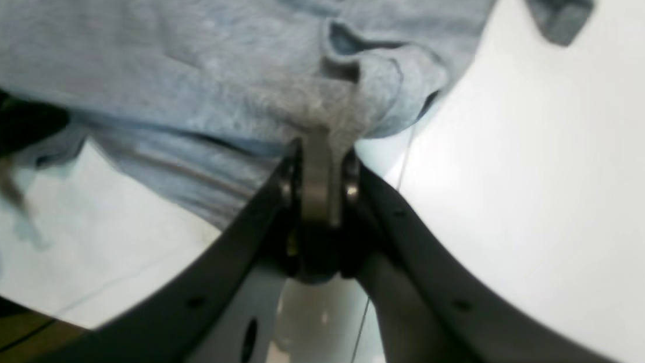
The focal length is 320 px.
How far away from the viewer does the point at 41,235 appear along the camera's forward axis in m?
0.284

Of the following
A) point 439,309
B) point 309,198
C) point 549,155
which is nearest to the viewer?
point 439,309

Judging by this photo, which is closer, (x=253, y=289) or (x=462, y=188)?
(x=253, y=289)

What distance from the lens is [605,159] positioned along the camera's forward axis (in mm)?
228

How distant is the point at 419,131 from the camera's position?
0.799 feet

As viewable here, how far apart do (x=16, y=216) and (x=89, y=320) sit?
0.375 ft

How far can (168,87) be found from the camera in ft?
0.690

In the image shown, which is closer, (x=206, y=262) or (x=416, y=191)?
(x=206, y=262)

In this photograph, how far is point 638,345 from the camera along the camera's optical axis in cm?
22.7

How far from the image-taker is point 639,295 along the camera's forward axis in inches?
8.93

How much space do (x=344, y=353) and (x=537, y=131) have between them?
0.226 metres

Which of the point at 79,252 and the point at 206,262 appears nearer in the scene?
the point at 206,262

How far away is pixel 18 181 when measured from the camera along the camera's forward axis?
0.285 m

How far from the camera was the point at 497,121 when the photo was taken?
0.237 metres

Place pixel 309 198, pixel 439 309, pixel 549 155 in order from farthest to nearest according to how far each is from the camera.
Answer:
pixel 549 155, pixel 309 198, pixel 439 309

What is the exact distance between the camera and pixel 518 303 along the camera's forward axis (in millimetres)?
237

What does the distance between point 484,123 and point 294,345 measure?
9.03 inches

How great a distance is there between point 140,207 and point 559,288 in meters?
0.340

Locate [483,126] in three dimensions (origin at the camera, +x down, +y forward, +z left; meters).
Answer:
(-0.041, 0.238, -0.121)

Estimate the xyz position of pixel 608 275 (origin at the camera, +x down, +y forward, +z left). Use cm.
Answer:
(7.0, 22.9, -21.3)

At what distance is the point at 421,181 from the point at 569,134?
0.365 ft

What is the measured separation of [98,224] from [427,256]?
30.1 centimetres

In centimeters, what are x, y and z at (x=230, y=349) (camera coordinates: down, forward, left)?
(3.2, 6.0, 1.7)
